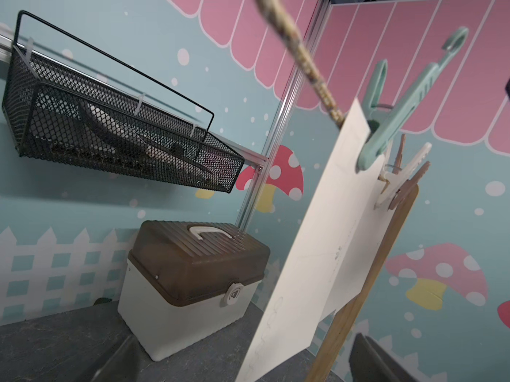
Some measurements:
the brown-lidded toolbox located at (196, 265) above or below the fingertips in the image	above
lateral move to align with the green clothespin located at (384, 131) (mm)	73 right
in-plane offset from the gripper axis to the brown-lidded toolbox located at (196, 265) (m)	0.08 left and 0.20 down
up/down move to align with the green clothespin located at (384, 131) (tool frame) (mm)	66 up
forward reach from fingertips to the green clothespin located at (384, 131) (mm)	68
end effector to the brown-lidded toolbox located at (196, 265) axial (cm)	30
